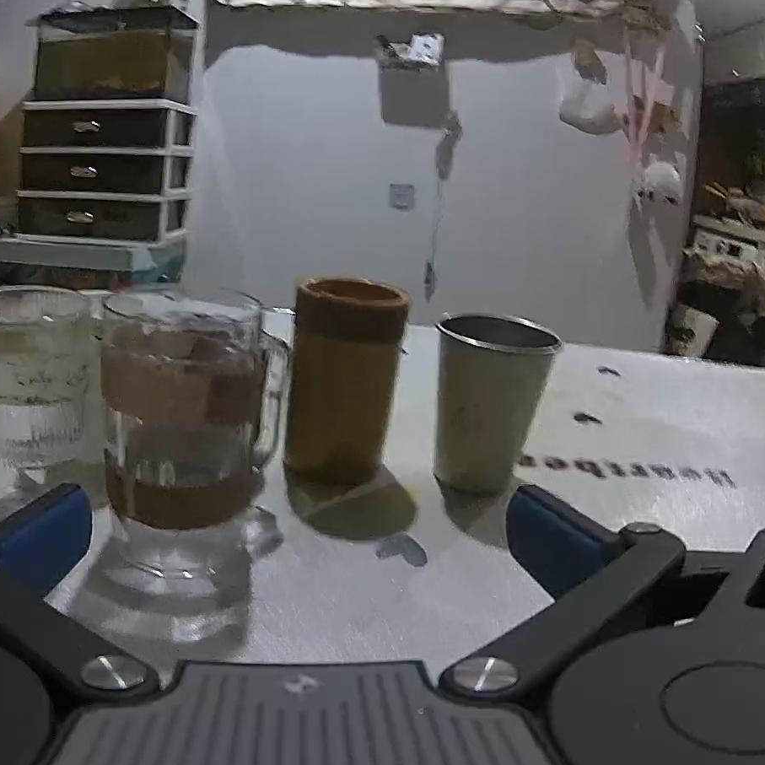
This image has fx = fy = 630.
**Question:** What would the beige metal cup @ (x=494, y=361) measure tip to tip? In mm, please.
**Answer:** 114

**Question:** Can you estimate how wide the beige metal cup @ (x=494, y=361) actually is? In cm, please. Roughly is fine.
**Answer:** 6

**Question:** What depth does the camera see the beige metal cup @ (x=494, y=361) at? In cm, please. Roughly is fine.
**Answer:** 34

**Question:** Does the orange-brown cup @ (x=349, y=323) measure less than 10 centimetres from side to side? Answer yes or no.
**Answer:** Yes

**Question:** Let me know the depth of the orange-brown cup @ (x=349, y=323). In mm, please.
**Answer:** 350

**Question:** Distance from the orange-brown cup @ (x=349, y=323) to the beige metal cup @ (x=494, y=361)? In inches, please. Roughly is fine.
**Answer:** 3

